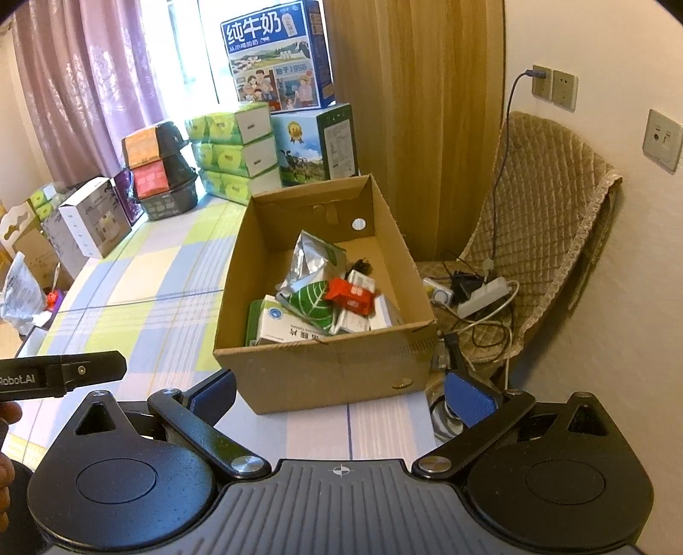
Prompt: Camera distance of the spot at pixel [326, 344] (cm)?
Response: 28.1

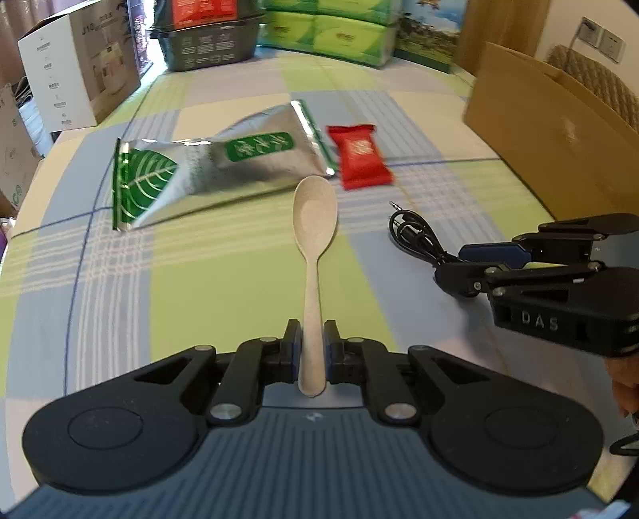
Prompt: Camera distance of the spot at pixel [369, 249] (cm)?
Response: 21.3

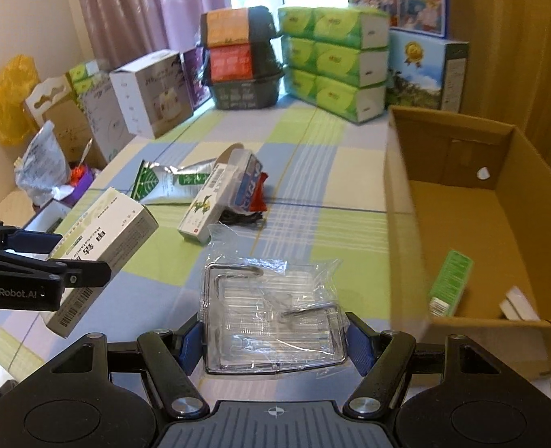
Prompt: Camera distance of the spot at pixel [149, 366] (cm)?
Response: 6.9

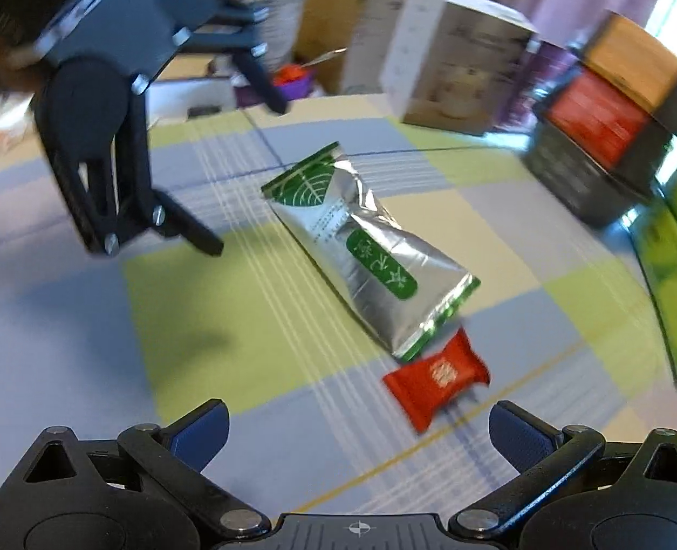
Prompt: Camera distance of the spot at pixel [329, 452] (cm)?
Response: 20.3

